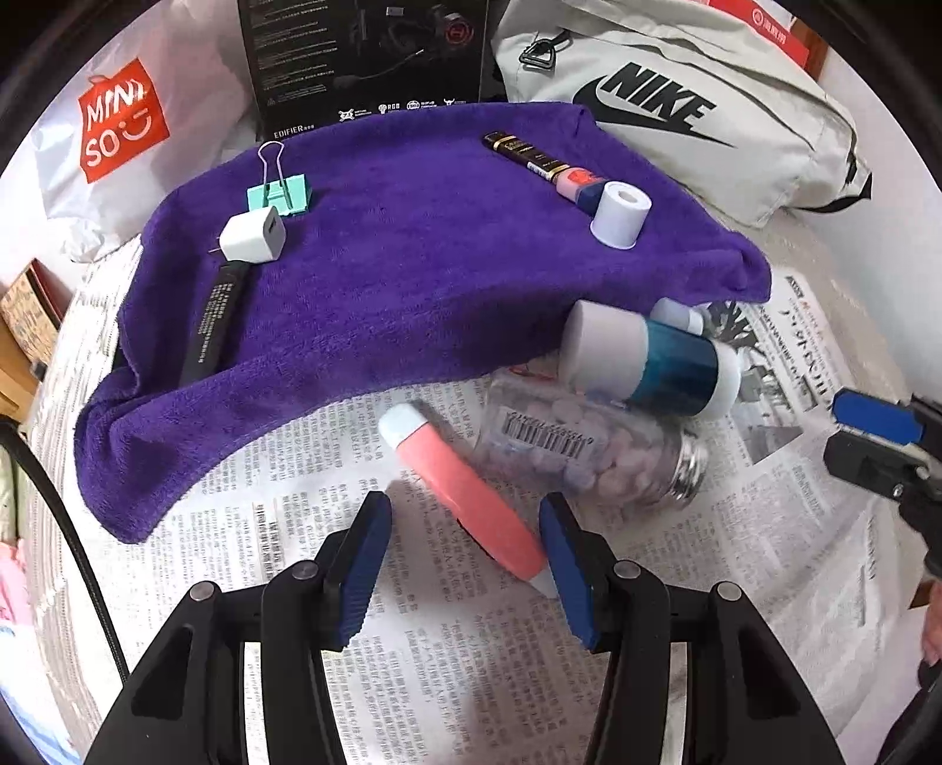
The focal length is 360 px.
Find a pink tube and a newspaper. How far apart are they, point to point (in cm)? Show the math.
Pink tube: at (465, 483), depth ≈ 11.9 cm
Newspaper: at (307, 471), depth ≈ 13.0 cm
Offset across the image ≈ 6.2 cm
Depth offset = 13.0 - 11.9 = 1.1 cm
Total distance = sqrt(offset across the image^2 + depth offset^2) = sqrt(6.2^2 + 1.1^2) = 6.3 cm
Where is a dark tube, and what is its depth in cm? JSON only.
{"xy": [530, 156], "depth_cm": 21.0}
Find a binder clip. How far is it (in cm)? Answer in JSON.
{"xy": [277, 195], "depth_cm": 17.7}
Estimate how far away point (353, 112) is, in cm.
24.2
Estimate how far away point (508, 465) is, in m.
0.119
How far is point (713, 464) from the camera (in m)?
0.137
